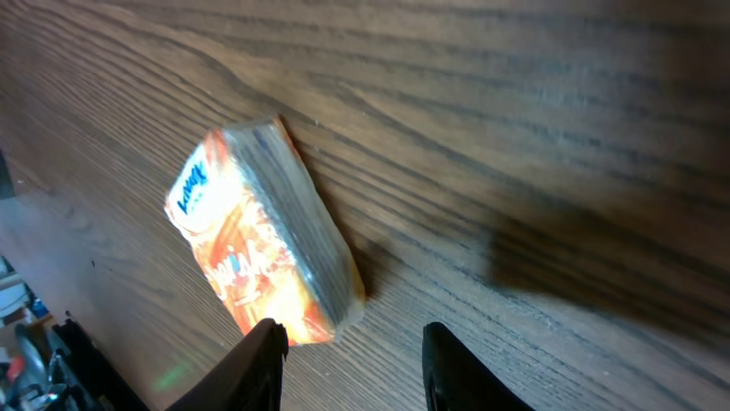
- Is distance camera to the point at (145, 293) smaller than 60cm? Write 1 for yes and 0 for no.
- 1
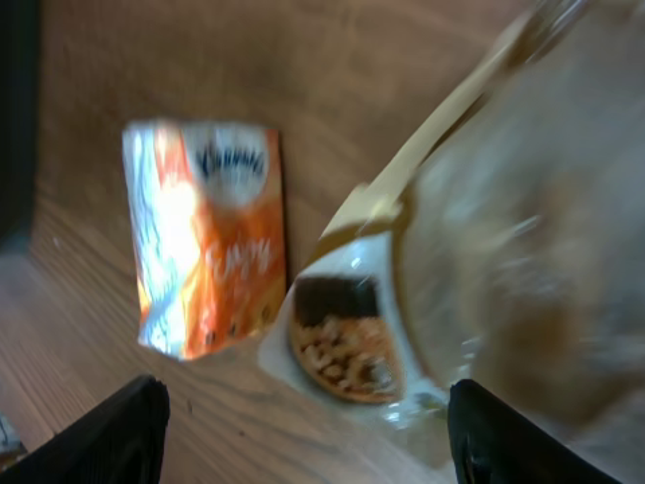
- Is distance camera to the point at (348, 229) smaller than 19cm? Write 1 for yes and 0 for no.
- 1
